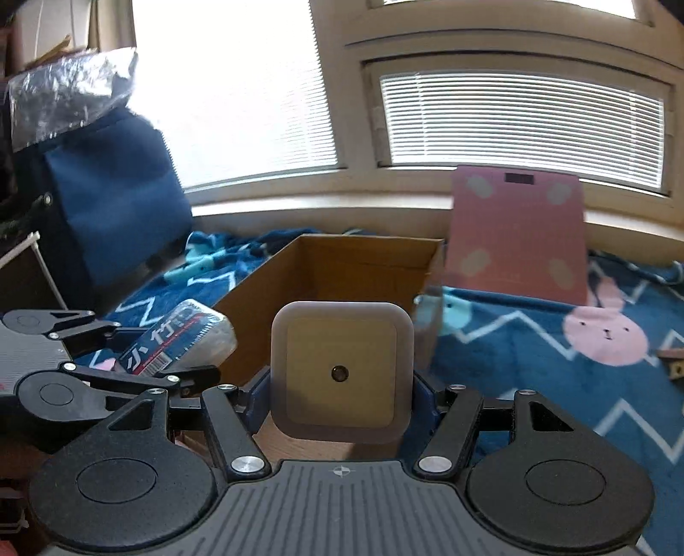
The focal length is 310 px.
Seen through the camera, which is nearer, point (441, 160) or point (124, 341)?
point (124, 341)

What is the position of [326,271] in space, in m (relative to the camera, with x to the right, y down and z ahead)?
(-0.021, -0.037, 0.483)

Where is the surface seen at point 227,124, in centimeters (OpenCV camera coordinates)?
(-33.3, -50.4, 80.1)

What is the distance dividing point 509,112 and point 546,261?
314 mm

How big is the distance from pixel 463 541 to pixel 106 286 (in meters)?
0.851

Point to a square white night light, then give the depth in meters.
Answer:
(341,374), 0.119 meters

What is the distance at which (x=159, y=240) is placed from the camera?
75.9 centimetres

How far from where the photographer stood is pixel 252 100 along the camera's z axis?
72.5 cm

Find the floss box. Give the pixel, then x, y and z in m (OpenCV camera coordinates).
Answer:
(180, 338), at (-0.110, 0.029, 0.199)

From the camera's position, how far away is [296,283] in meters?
0.471

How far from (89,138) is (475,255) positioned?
2.934 feet

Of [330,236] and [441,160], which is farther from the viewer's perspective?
[441,160]

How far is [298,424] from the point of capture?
0.117 metres

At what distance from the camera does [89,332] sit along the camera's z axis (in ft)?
0.547

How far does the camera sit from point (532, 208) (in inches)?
18.95

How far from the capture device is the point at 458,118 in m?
0.554

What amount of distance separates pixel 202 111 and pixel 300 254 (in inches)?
27.99

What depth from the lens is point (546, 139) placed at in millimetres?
489

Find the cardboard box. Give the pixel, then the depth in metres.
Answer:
(334, 274), 0.479 metres

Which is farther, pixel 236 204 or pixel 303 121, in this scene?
pixel 236 204

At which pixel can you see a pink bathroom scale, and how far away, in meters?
(517,235), 0.484 meters

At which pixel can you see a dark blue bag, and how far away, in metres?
(111,205), 0.607 metres
